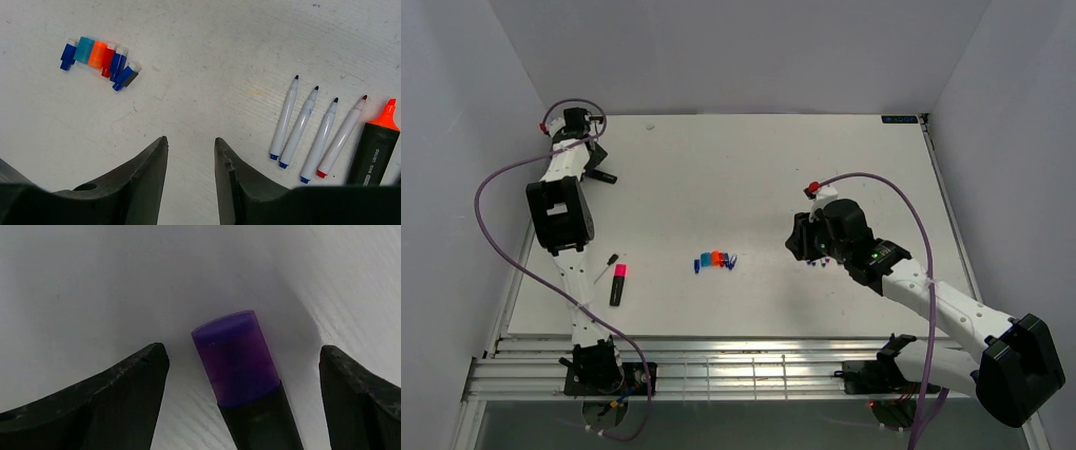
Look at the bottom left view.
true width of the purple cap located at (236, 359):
2.5 cm
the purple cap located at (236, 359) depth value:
13.6 cm
